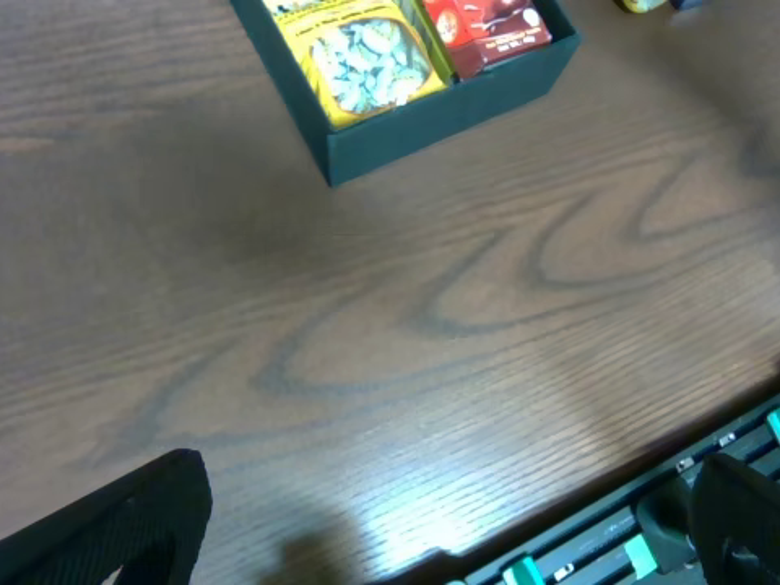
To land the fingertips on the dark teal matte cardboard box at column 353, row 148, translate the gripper 6.4 cm to the left, 0.1 cm up and 30.1 cm forward.
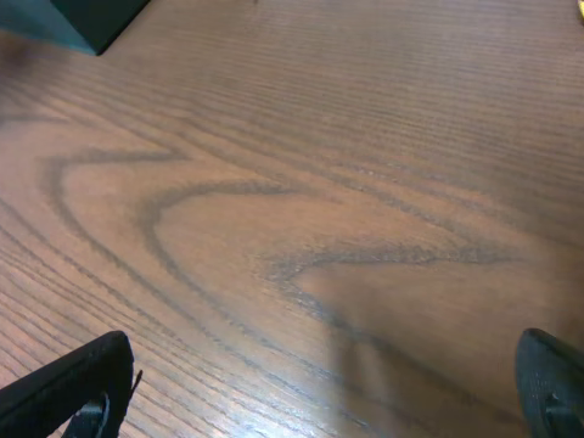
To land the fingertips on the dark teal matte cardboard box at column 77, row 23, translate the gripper 18.5 cm to the left, 8.2 cm up and 25.7 cm forward.
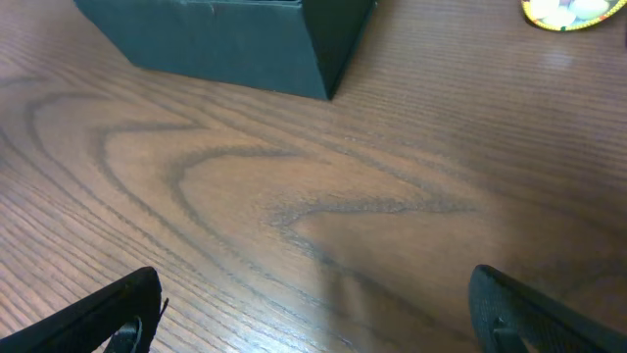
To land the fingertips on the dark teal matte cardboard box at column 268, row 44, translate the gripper 2.7 cm to the left, 6.3 cm up and 14.3 cm forward.
